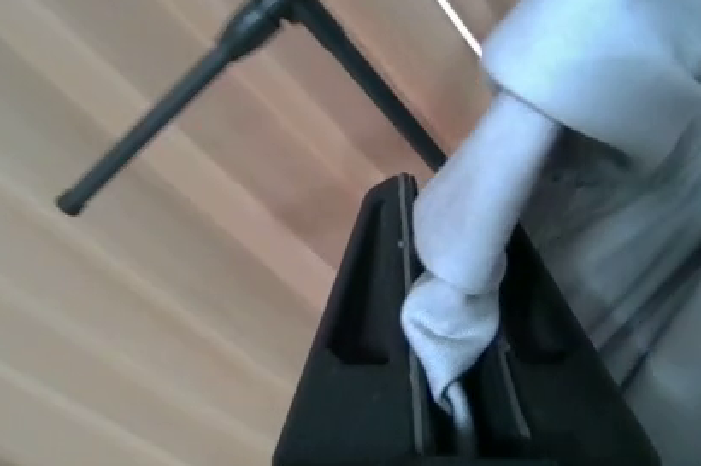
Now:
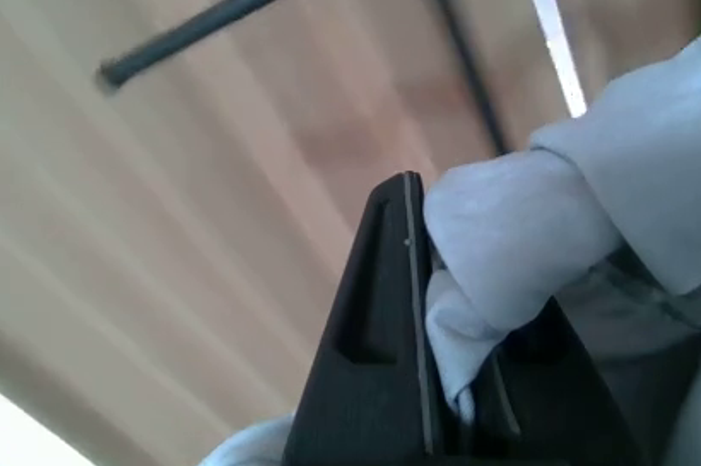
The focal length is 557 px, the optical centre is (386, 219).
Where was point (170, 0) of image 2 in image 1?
[122, 117]
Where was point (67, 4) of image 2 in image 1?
[32, 145]
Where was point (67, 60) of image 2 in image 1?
[44, 195]
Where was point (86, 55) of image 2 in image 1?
[60, 186]
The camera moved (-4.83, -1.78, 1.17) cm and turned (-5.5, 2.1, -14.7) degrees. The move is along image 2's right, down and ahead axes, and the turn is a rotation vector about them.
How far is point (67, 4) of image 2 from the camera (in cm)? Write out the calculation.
Same point in image 1: (32, 145)
Lens distortion: small
Corrected for the turn = (32, 145) rotated by (5.5, -2.1, 14.7) degrees = (32, -8)
Shift in x = 32 - 67 = -35 px
Pixels from centre = 32 - 386 = -354 px
Depth = (focal length * move right - pixels from centre * move ahead) / shift = (557 * (-4.83) - (-354) * 1.17) / (-35) = (-2690.31 - (-414.18)) / (-35) = -2276.13 / (-35) = 65.0 cm
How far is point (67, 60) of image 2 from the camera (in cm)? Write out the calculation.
Same point in image 1: (44, 195)
Lens distortion: small
Corrected for the turn = (44, 195) rotated by (5.5, -2.1, 14.7) degrees = (35, 48)
Shift in x = 35 - 67 = -32 px
Pixels from centre = 35 - 386 = -351 px
Depth = (focal length * move right - pixels from centre * move ahead) / shift = (557 * (-4.83) - (-351) * 1.17) / (-32) = (-2690.31 - (-410.67)) / (-32) = -2279.64 / (-32) = 71.2 cm
